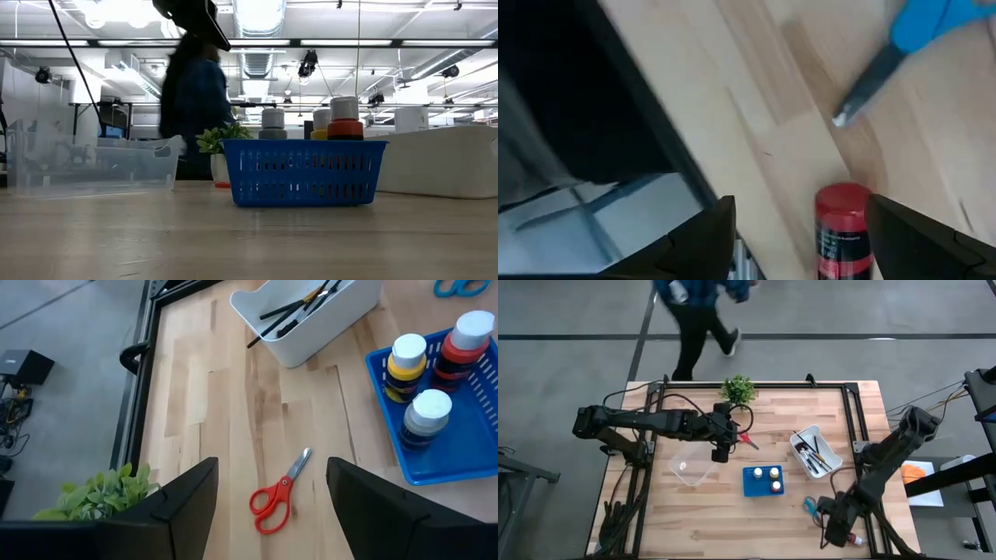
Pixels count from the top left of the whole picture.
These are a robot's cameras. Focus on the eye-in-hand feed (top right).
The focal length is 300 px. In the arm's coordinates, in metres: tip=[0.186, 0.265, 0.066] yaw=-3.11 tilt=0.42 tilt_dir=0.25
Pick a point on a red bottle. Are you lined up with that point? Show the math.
Red bottle: at (843, 250)
Where the gripper would land: (849, 141)
Error right in the picture ≈ 0.008 m
Error up in the picture ≈ -0.051 m
Picture right, in the arm's axes = (cos(yaw), sin(yaw)) = (cos(-3.11), sin(-3.11)) = (-1.000, -0.032)
Picture up, in the arm's axes = (-sin(yaw), cos(yaw)) = (0.032, -1.000)
Move = error right × picture right + error up × picture up = 0.008 × (-1.000, -0.032) + (-0.051) × (0.032, -1.000) = (-0.010, 0.051) m
Target = tip + move = (0.186, 0.265) + (-0.010, 0.051) = (0.176, 0.316) m
Distance to move = √((-0.010)² + 0.051²) = 0.052 m
Lined up (within 0.02 m)? 0.052 ≥ 0.02, so no
